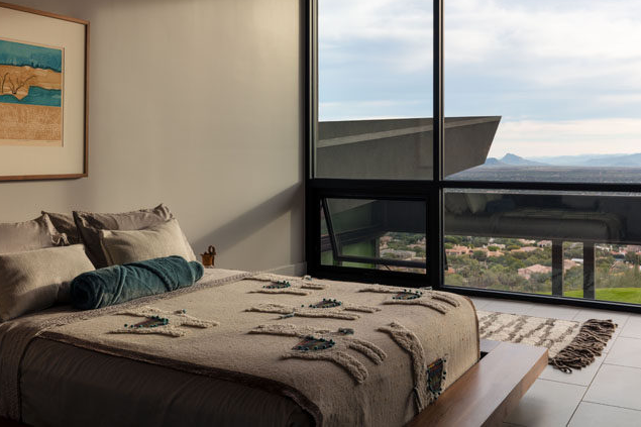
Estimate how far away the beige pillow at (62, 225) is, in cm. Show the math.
Endpoints: (41, 211), (82, 243)
Real size ≈ 26.9 cm
Size in the image = √((82 - 41)² + (243 - 211)²) = 52 px
Focal length ≈ 700 px
Depth = focal length × real size / size in the image = 700 × 26.9 / 52 = 362.1 cm
